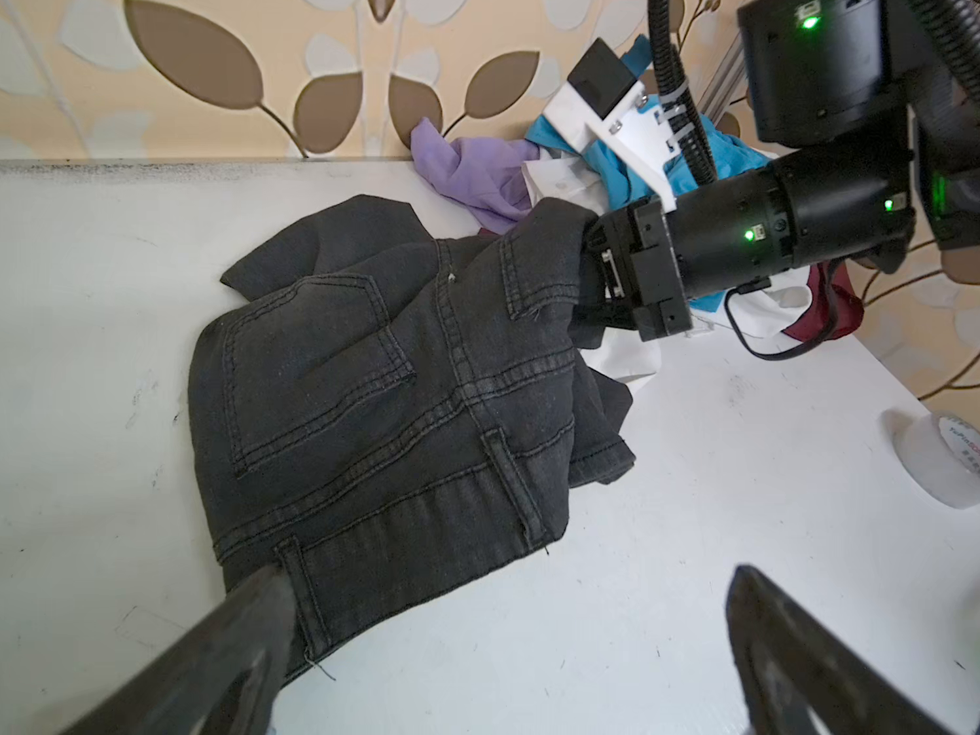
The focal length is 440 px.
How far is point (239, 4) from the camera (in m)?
0.394
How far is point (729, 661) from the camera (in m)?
0.312
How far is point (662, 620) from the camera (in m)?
0.315
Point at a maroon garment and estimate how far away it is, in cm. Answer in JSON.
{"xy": [851, 302], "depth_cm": 61.5}
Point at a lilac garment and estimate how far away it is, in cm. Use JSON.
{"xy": [471, 168], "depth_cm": 54.8}
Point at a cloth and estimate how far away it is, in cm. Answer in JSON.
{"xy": [406, 416], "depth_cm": 25.3}
